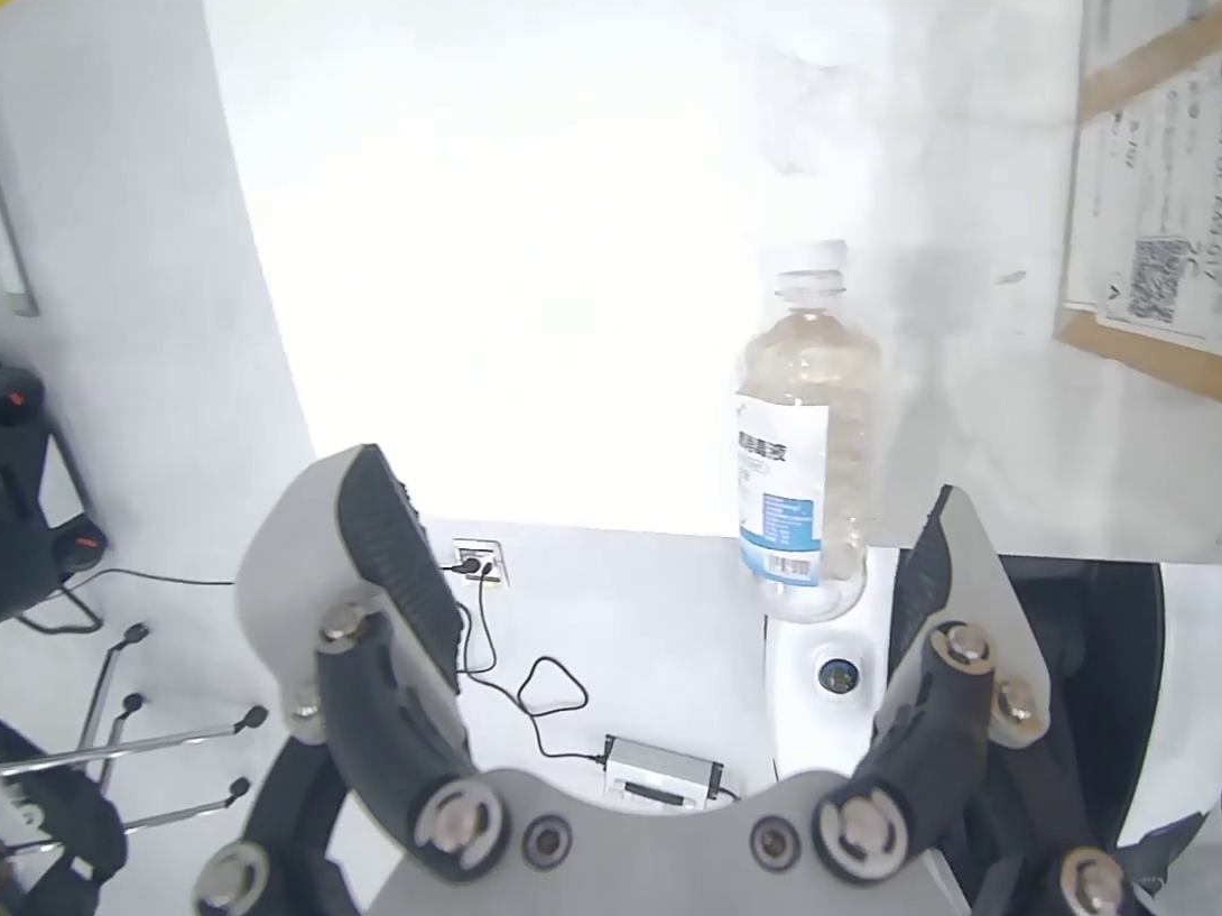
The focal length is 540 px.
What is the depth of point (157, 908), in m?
2.177
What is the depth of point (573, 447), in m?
0.333
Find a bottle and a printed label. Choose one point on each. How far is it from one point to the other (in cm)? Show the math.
Bottle: pixel (812, 375), depth ≈ 25.2 cm
Printed label: pixel (781, 441), depth ≈ 23.7 cm
Difference in the image plane ≈ 3.6 cm
Depth difference = 25.2 - 23.7 = 1.5 cm
Distance = √(difference in the image plane² + depth difference²) = √(3.6² + 1.5²) = 3.9 cm
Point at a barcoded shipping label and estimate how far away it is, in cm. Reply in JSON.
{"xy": [1205, 194], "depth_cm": 14.3}
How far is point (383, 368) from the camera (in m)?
0.341
